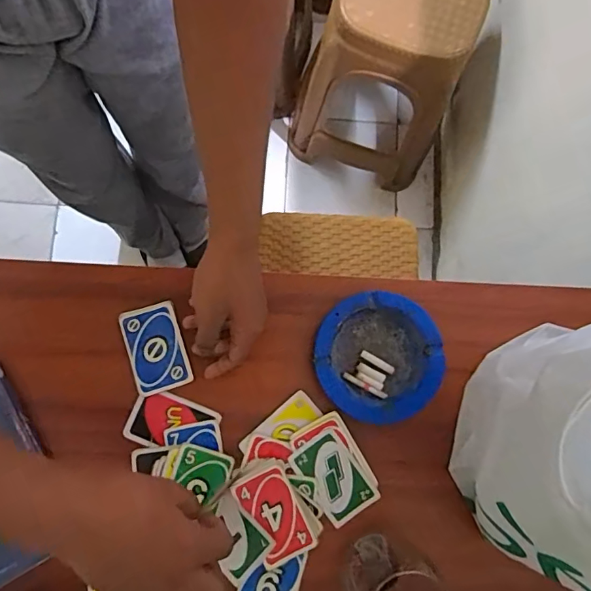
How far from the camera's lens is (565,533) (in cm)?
27.6

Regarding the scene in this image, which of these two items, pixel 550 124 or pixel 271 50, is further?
pixel 550 124

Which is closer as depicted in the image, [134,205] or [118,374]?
[118,374]

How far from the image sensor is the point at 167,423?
1.563 ft

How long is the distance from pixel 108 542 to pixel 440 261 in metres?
1.098

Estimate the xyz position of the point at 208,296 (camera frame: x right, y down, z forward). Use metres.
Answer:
(-0.074, 0.001, 0.405)

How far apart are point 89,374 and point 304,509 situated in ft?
0.838

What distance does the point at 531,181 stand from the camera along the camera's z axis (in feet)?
3.027

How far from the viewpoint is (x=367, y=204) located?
1334 mm

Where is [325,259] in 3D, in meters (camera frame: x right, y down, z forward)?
(0.049, -0.060, 0.801)

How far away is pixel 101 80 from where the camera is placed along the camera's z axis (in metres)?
0.616

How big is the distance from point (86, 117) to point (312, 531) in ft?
2.059

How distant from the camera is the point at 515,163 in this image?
967 millimetres

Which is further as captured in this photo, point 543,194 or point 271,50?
point 543,194

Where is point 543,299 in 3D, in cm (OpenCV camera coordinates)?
(26.7, 0.5, 52.9)

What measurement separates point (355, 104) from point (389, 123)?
105 millimetres

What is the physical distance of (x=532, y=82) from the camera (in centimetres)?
90.5

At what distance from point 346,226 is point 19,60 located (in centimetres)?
50.0

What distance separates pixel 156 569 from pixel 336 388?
0.233 m

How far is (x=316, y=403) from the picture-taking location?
0.491 m

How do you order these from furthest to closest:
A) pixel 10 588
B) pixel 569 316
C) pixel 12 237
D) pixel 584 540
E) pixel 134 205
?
pixel 12 237 > pixel 134 205 > pixel 569 316 > pixel 10 588 > pixel 584 540

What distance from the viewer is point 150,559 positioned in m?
0.311

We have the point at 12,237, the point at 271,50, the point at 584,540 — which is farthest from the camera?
the point at 12,237
